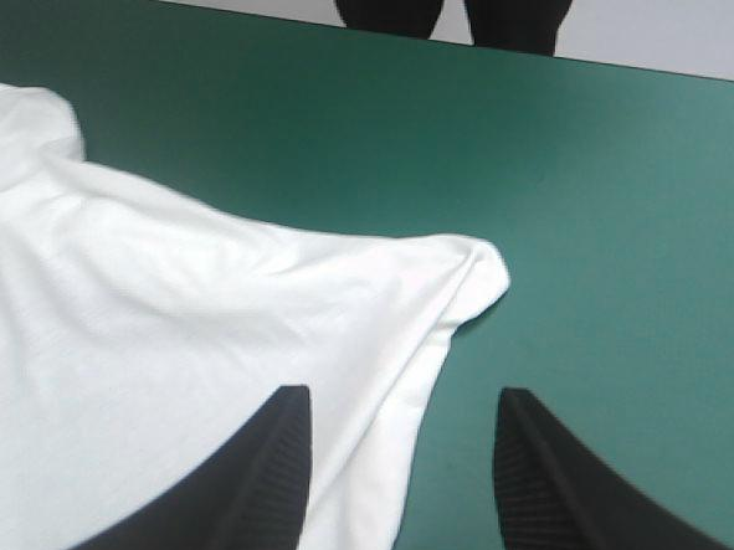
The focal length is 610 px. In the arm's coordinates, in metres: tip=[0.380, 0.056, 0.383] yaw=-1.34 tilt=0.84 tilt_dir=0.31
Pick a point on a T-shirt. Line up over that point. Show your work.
T-shirt: pixel (186, 323)
Going straight down, the gripper lands at: (429, 541)
Gap right in the image ≈ -0.183 m
Gap up in the image ≈ 0.148 m
Image right, in the arm's axes = (cos(yaw), sin(yaw)) = (cos(-1.34), sin(-1.34)) = (0.229, -0.973)
Image up, in the arm's axes = (-sin(yaw), cos(yaw)) = (0.973, 0.229)
Move = gap right × image right + gap up × image up = -0.183 × (0.229, -0.973) + 0.148 × (0.973, 0.229) = (0.102, 0.212) m
New position = tip + move = (0.380, 0.056) + (0.102, 0.212) = (0.482, 0.268) m
Distance to move = √(0.102² + 0.212²) = 0.235 m
Lined up to begin with (within 0.02 m)? 0.235 ≥ 0.02, so no
